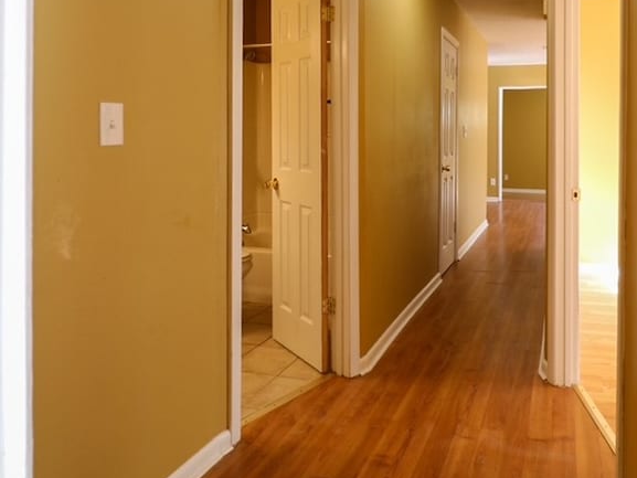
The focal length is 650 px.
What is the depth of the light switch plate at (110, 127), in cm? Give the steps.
Endpoints: (111, 102), (111, 147)
Actual size ≈ 12.4 cm
Size in the image = 147 - 102 = 45 px
Depth = focal length × actual size / size in the image = 650 × 12.4 / 45 = 179.1 cm
